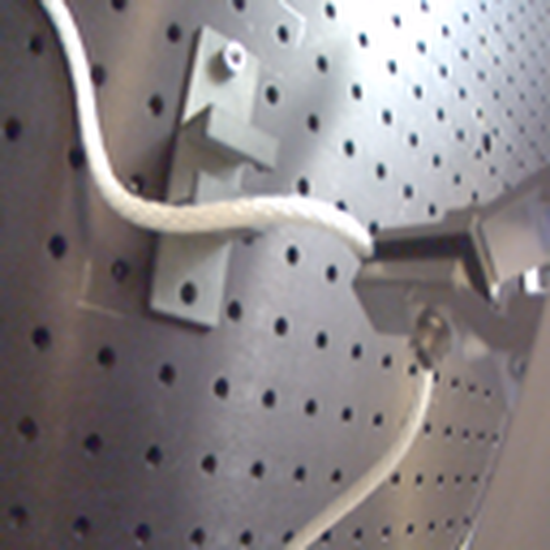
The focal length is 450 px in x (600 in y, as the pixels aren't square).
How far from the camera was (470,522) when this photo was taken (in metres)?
0.31

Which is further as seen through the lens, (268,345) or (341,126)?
(341,126)

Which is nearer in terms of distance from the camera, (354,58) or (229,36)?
(229,36)

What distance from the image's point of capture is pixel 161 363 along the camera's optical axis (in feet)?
0.55

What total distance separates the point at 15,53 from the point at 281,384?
14.8 cm

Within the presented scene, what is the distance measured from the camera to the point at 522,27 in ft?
1.20

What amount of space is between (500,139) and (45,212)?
32.6 centimetres

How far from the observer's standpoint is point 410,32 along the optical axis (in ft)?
0.84

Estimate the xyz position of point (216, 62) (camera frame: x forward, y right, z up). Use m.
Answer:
(0.175, -0.025, 0.066)

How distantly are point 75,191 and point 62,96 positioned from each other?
2.6cm

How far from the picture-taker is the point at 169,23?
0.17 metres

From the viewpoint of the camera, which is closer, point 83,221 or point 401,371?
point 83,221

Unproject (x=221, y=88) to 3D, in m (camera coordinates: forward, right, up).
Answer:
(0.176, -0.023, 0.058)

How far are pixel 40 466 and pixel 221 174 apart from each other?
108mm

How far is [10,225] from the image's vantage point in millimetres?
133

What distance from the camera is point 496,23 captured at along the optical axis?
33.2 centimetres

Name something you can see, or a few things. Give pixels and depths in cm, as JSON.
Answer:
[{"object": "black pegboard", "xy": [259, 453], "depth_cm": 19.3}]

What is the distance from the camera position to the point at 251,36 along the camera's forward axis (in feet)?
0.62
